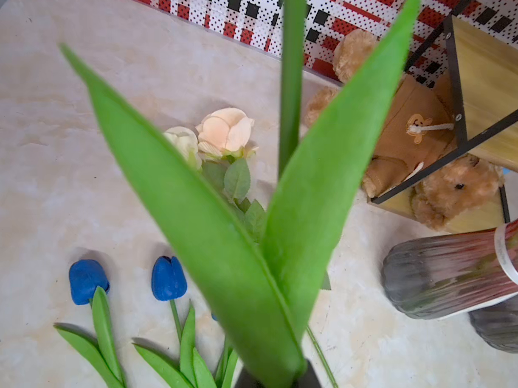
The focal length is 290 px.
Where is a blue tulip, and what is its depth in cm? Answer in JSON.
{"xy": [87, 274], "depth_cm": 28.9}
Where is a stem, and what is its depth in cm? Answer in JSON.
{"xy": [330, 377], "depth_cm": 35.0}
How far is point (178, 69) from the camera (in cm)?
43.3
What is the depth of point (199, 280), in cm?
6.8
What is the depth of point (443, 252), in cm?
33.7
